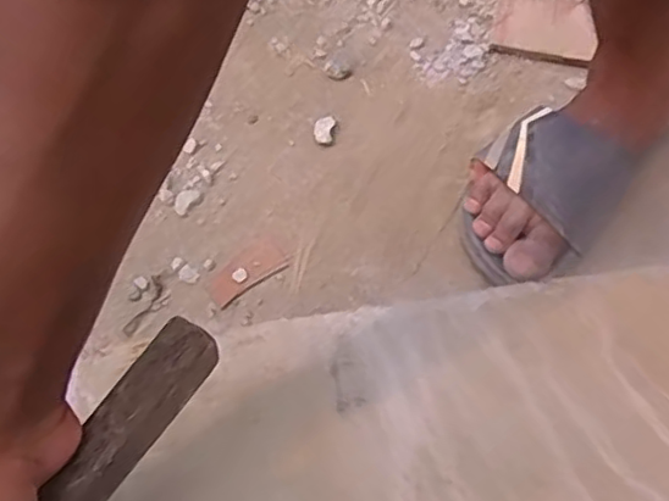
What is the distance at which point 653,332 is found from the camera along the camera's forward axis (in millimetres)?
522

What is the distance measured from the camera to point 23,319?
0.273m

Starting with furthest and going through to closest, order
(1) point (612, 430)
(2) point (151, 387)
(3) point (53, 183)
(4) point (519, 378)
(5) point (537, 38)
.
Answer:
(5) point (537, 38)
(4) point (519, 378)
(1) point (612, 430)
(2) point (151, 387)
(3) point (53, 183)

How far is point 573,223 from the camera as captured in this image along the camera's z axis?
618 mm

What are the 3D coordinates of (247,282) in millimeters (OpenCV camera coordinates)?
(-74, 27, 615)

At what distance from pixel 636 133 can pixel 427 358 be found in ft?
0.892

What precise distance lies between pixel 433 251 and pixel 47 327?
1.355 ft

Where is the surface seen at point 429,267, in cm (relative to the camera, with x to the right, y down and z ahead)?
(8.1, 1.5, 63.1)

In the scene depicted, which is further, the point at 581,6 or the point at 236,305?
the point at 581,6

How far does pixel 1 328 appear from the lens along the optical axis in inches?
10.70

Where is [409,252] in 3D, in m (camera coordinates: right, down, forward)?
(0.065, 0.002, 0.637)

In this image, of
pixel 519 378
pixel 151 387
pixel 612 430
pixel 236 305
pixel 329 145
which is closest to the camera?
pixel 151 387

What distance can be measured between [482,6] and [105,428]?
62.7 cm

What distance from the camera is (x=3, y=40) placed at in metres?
0.241

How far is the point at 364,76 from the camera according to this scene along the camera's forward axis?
72.9 cm

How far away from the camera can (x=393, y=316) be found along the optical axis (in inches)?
21.55

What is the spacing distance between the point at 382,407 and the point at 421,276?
0.194 metres

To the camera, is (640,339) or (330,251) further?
(330,251)

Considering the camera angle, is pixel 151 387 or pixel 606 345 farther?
pixel 606 345

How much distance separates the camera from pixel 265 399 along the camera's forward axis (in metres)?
0.466

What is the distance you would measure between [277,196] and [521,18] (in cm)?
32.5

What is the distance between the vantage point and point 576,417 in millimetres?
446

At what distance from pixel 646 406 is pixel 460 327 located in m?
0.134
